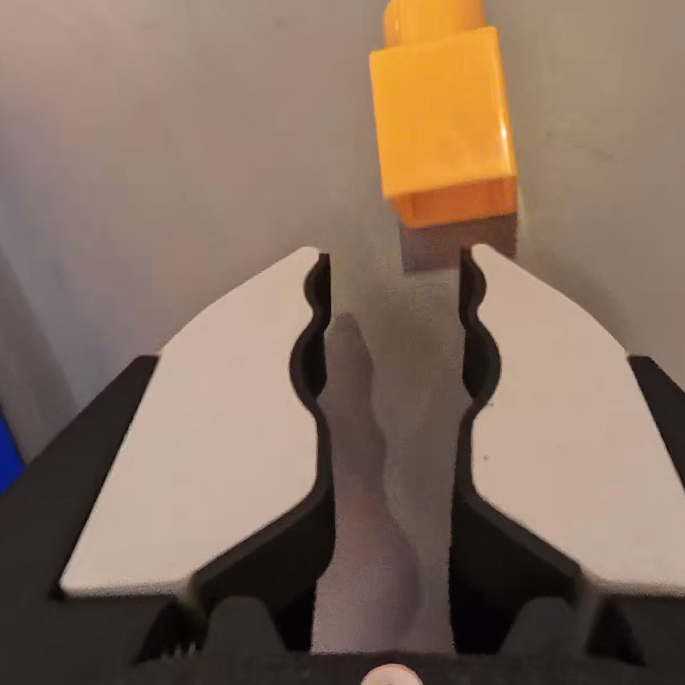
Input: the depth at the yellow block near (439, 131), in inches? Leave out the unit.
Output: 5.2
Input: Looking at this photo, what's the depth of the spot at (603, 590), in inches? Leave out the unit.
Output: 2.4
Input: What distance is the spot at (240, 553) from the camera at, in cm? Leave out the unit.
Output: 6.8
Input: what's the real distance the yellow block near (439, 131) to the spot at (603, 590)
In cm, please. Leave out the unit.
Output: 10.3
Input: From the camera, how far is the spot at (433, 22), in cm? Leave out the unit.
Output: 13.6
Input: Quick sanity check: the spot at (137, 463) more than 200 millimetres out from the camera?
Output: nope
